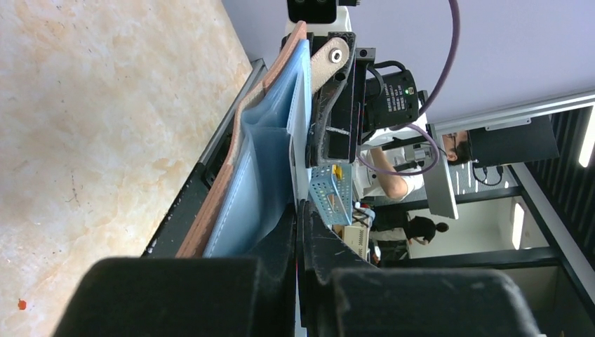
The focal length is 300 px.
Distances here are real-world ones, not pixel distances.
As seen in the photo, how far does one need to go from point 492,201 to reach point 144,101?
193.69 inches

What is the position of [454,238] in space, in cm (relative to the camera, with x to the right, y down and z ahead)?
(220.2, 101.2, 437.4)

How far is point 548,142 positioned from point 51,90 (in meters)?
1.053

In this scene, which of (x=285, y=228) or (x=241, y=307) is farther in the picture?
(x=285, y=228)

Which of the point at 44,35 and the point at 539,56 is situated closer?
the point at 44,35

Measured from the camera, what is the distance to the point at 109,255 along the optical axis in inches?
11.28

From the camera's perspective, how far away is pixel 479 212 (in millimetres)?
4337

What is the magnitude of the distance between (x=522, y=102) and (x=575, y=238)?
416.6 cm

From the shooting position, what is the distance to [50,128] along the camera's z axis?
0.256 m

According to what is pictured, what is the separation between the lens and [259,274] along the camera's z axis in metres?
0.033

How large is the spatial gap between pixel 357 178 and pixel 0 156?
1270 millimetres

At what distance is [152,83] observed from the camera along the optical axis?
380 mm

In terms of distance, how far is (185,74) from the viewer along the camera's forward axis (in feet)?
1.467

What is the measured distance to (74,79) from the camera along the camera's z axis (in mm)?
283

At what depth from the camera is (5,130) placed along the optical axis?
227 millimetres

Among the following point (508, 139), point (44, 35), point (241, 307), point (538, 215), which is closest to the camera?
point (241, 307)

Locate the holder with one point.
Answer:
(259, 161)

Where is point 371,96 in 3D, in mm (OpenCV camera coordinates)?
(71, -74, 311)
